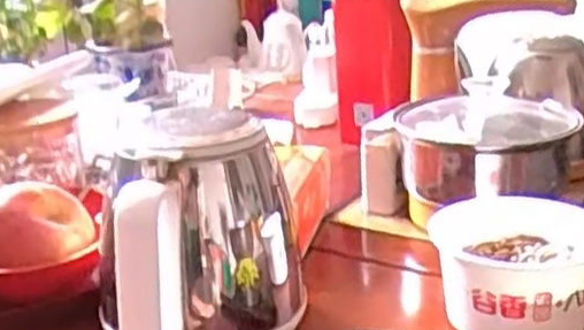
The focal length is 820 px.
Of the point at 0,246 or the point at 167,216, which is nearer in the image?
the point at 167,216

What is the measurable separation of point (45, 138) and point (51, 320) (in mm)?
198

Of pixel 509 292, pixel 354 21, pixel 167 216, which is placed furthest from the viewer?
pixel 354 21

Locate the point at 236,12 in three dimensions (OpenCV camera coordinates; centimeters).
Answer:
(-16.0, -43.9, 234.4)

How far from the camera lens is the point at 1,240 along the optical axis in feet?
1.76

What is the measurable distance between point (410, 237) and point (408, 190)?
0.138 feet

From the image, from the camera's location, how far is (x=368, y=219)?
75.1 centimetres

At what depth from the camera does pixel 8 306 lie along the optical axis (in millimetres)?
541

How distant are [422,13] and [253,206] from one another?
0.874ft

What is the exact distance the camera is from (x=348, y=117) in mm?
1056

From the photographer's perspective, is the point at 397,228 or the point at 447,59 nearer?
the point at 397,228

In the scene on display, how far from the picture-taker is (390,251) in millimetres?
714

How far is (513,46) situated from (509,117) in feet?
0.62

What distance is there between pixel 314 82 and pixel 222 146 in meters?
0.63

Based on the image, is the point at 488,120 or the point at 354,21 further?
the point at 354,21

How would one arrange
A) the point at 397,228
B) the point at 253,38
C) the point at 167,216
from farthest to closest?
the point at 253,38, the point at 397,228, the point at 167,216

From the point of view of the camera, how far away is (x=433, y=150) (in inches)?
26.90

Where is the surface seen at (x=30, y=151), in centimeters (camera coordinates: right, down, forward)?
(-21.3, -1.1, 67.2)

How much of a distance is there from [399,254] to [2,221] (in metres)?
0.33

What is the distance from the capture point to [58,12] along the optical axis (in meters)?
1.03

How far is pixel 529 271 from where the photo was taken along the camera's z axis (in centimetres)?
50.0

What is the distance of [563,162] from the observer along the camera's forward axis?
683 millimetres

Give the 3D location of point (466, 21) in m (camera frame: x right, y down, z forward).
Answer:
(0.173, -0.142, 0.802)
